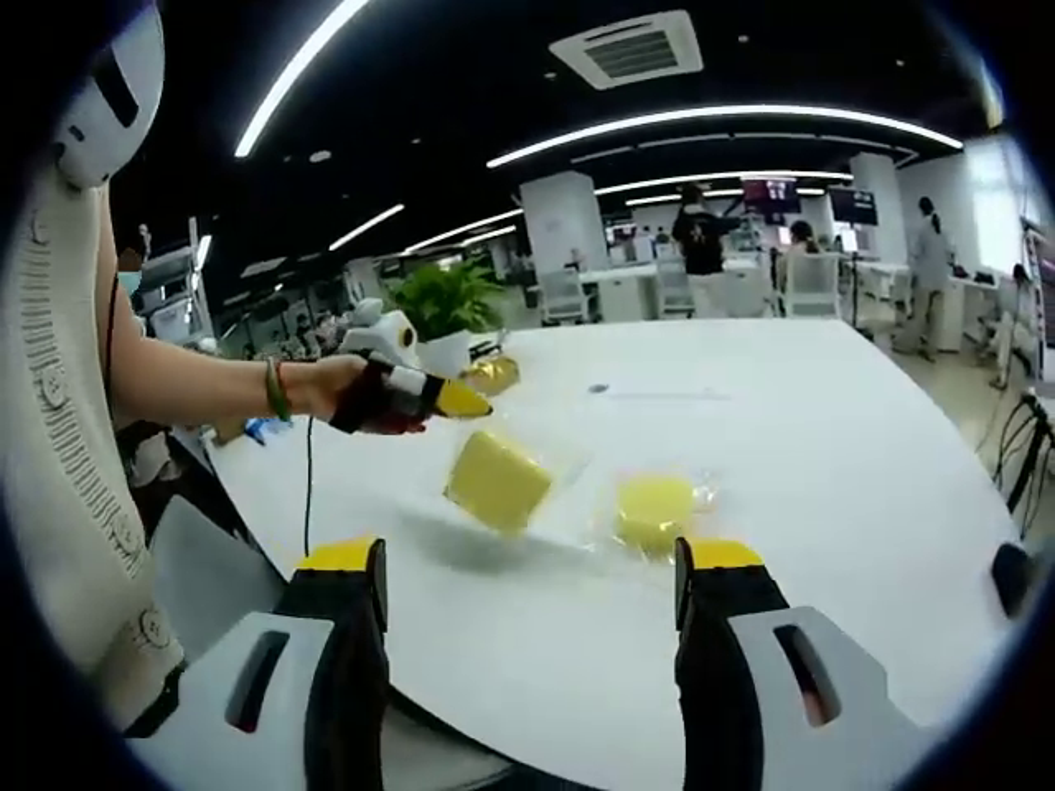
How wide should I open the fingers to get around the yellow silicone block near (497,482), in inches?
Approx. 3.2 inches
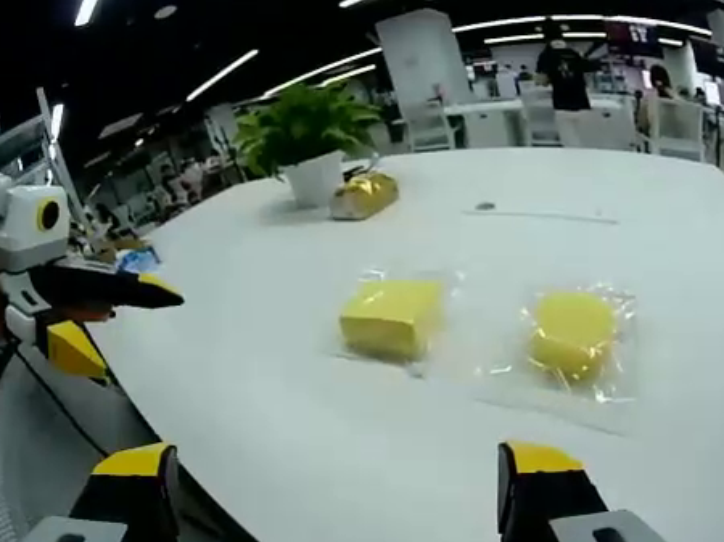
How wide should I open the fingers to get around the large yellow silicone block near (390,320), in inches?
Approx. 3.9 inches
